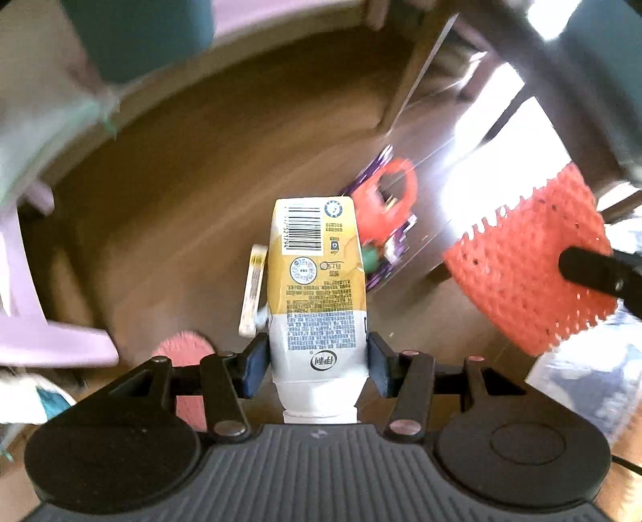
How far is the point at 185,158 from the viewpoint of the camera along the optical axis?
1.976 ft

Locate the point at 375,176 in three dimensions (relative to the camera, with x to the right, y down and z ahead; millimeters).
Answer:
(96, -150, 477)

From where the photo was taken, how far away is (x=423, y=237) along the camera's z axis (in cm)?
60.0

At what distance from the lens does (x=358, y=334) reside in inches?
5.06

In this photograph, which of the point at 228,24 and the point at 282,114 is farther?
the point at 282,114

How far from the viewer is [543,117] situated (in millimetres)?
798

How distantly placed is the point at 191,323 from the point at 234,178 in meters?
0.31

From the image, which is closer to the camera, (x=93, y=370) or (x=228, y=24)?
(x=228, y=24)

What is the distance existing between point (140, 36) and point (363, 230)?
0.47 meters

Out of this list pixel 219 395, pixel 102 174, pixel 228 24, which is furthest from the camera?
pixel 102 174

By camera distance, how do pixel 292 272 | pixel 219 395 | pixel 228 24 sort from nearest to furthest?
1. pixel 219 395
2. pixel 292 272
3. pixel 228 24

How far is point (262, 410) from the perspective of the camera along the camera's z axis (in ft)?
1.61

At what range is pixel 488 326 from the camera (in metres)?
0.56

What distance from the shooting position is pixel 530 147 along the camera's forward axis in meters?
0.73

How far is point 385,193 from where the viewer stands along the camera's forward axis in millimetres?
610

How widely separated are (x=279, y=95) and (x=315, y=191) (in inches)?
11.86

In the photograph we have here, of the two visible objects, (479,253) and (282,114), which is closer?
(479,253)

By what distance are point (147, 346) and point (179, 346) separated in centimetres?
8.9

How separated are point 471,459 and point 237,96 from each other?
810 millimetres

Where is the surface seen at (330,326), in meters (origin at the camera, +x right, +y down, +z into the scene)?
(0.005, 0.026, 0.128)

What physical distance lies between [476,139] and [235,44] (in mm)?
719

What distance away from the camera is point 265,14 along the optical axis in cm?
42.3

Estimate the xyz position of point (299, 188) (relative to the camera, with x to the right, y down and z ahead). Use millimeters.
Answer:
(-39, -161, 605)
